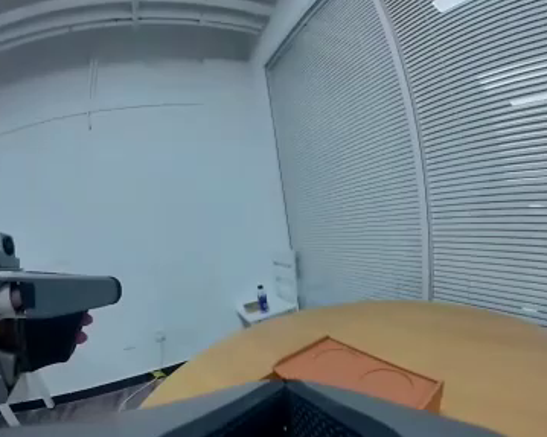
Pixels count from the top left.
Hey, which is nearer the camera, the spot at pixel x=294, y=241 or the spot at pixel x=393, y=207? spot at pixel x=393, y=207
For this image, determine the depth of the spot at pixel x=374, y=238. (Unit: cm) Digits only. 109.1
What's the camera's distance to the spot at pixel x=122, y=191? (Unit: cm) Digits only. 164.8
